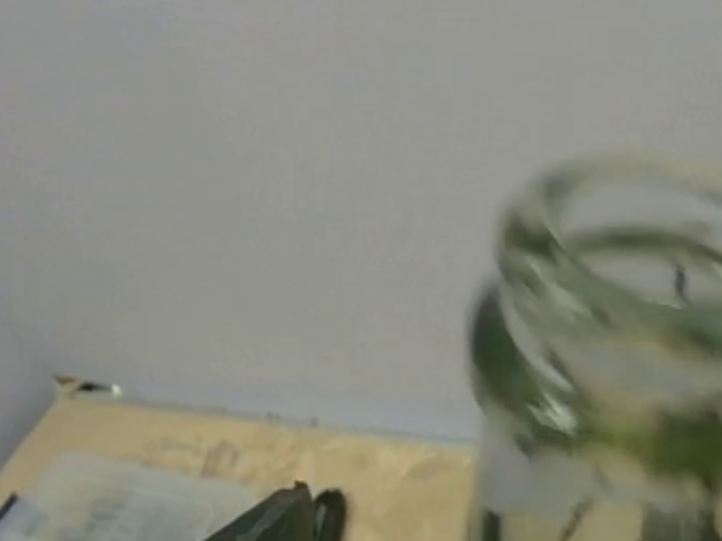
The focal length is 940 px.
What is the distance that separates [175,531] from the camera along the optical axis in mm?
443

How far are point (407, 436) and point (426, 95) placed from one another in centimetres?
20.7

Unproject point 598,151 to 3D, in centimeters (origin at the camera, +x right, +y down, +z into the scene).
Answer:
(8.2, -4.1, 31.4)

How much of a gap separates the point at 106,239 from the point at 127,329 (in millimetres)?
75

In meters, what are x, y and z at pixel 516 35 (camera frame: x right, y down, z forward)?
(0.051, -0.076, 0.298)

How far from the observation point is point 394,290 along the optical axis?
418 millimetres

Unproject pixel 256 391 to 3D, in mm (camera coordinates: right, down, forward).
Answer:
(-56, 67, 533)

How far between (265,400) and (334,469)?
73 millimetres

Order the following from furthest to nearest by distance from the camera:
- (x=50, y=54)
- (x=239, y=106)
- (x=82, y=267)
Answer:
(x=82, y=267) → (x=50, y=54) → (x=239, y=106)

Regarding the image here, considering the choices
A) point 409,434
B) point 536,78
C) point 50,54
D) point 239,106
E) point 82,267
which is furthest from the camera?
point 82,267

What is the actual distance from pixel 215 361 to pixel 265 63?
0.724 ft

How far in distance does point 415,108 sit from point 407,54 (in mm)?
22

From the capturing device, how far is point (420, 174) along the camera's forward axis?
362 millimetres

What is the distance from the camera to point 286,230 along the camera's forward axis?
424 millimetres

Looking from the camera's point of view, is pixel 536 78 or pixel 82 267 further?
pixel 82 267

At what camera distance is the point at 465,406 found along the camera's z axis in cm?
45.0

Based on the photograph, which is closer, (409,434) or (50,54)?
(50,54)

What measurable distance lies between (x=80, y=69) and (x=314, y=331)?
159mm

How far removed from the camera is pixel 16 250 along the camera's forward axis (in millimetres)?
550

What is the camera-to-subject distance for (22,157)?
1.574 ft

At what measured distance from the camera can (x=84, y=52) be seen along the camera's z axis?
402 millimetres

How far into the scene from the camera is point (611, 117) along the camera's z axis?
30.2cm
